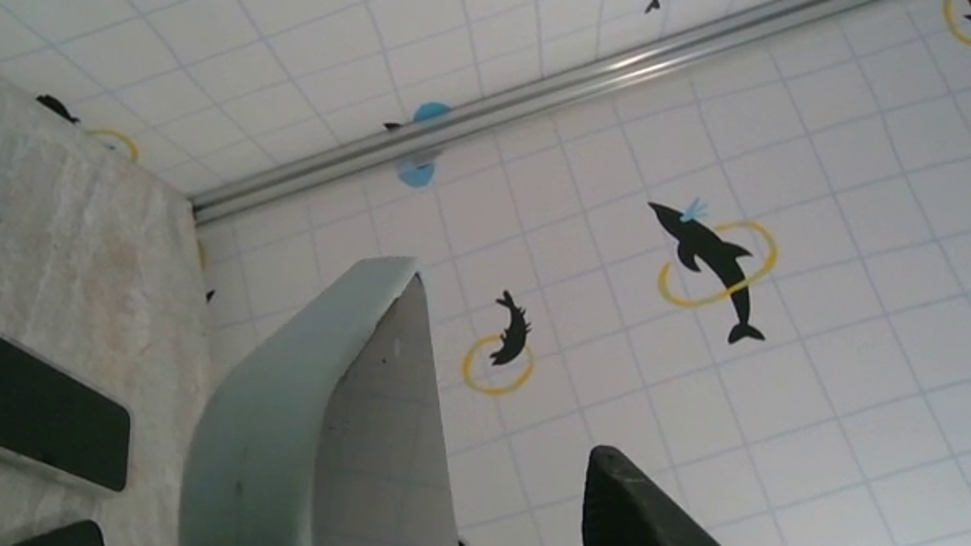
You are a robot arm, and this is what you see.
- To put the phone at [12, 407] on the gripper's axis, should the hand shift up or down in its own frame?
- To aim directly at the phone at [12, 407], the end effector must shift, in its own frame, down.
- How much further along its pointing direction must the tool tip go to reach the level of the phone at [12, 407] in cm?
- Projected onto the approach axis, the distance from the fingertips to the phone at [12, 407] comes to 24.0 centimetres.
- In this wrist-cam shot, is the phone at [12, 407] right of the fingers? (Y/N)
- N
